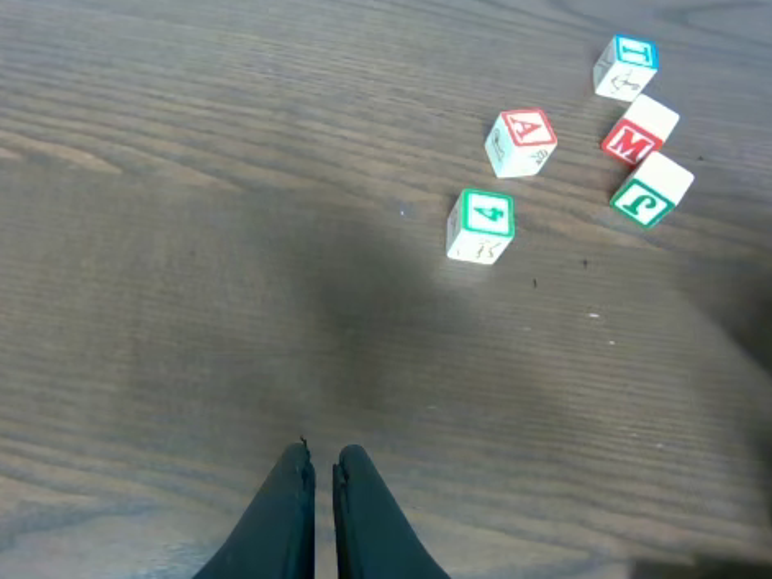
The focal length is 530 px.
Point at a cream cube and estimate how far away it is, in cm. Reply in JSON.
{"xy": [479, 225], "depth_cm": 29.5}
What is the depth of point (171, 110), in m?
0.351
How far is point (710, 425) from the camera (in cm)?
28.7
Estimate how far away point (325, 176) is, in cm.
33.8
